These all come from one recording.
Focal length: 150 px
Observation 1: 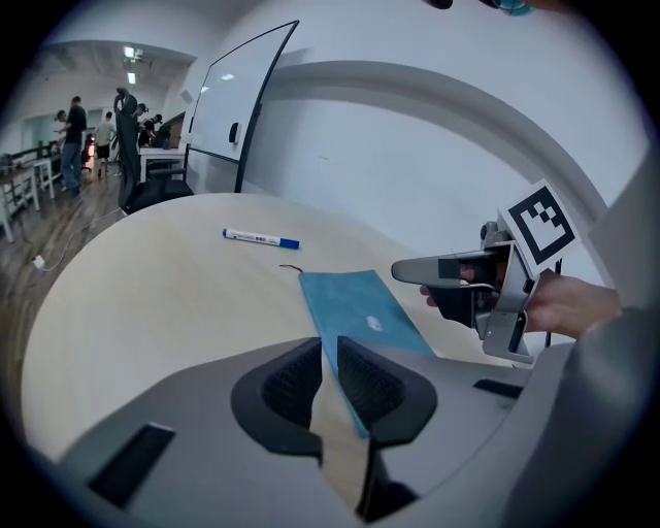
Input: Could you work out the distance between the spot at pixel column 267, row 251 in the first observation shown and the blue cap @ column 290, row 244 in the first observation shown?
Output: Roughly 4.9 centimetres in a straight line.
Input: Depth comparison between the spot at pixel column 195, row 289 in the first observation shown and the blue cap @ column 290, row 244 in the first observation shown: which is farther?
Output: I think the blue cap @ column 290, row 244 in the first observation shown.
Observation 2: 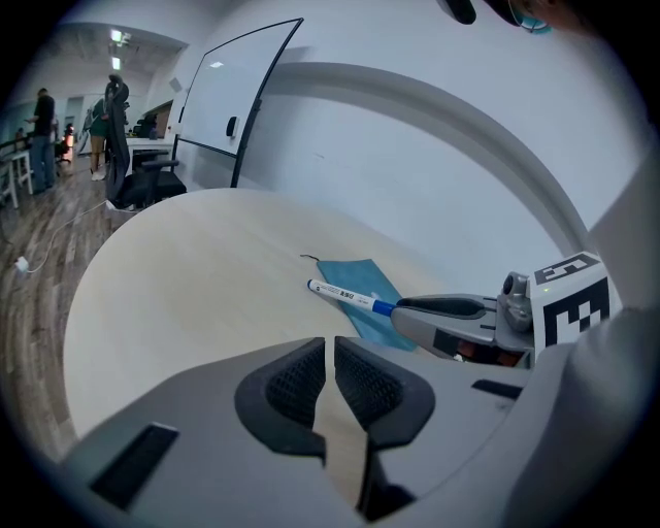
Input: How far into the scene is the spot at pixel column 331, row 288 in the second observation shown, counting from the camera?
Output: 22.8 centimetres, roughly.
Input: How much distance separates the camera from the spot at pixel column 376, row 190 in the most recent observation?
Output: 79.4 centimetres or so.
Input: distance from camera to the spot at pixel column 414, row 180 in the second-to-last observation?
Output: Estimated at 63.6 centimetres.
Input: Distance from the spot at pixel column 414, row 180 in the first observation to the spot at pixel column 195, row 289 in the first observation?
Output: Looks like 85.2 centimetres.
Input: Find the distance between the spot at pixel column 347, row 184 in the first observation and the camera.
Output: Roughly 79.3 centimetres.
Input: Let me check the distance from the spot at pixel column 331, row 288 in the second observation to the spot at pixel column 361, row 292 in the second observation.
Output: I'd say 7.6 centimetres.
